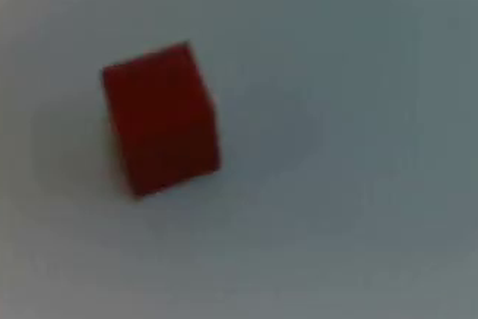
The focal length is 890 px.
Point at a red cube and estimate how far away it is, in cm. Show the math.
Pixel: (162, 114)
Edges: (142, 56), (182, 180)
Span in pixels = √((182 - 142)² + (180 - 56)²) = 130 px
True span ≈ 7.0 cm
Depth = focal length · true span / span in pixels = 890 · 7.0 / 130 = 47.9 cm
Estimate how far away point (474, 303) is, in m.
0.43
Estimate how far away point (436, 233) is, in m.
0.46
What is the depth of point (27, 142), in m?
0.51
